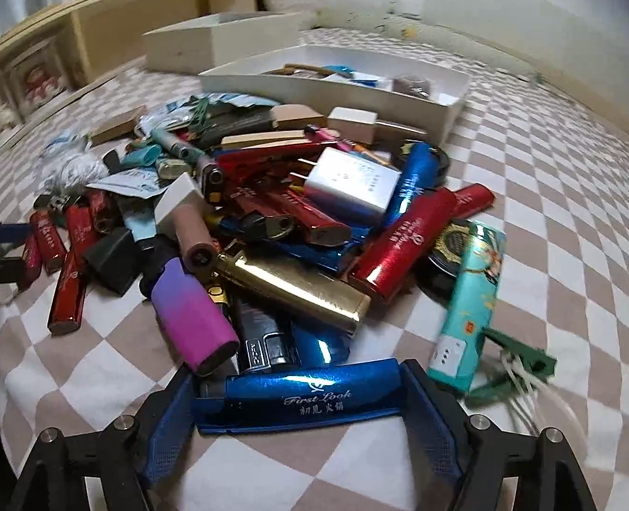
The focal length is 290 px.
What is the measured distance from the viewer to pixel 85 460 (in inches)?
1.77

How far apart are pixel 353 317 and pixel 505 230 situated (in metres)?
0.141

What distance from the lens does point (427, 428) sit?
0.075 m

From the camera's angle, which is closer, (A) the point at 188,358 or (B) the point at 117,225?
(A) the point at 188,358

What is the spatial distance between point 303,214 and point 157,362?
0.094 m

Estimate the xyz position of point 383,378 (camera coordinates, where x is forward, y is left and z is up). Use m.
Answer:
(0.098, -0.026, -0.045)

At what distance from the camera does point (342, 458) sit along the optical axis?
0.085 metres

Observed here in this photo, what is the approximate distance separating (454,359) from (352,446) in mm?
52

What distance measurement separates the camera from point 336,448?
0.288 feet

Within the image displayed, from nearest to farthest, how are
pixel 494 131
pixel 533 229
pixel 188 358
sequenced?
pixel 188 358 → pixel 533 229 → pixel 494 131

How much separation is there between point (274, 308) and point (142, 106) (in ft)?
1.200

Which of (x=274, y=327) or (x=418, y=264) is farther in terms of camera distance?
(x=418, y=264)

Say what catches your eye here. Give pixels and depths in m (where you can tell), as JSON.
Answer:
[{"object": "checked bed cover", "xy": [557, 209]}, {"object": "gold lighter", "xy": [295, 293], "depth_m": 0.118}, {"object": "blue lighter", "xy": [299, 401], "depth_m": 0.093}, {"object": "purple lighter", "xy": [196, 316], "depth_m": 0.101}]

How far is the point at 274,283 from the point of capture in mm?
121

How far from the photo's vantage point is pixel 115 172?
21.4 centimetres

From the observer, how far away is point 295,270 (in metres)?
0.126

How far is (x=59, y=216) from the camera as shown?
0.173 m

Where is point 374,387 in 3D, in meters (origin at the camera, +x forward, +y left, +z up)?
(0.097, -0.023, -0.048)
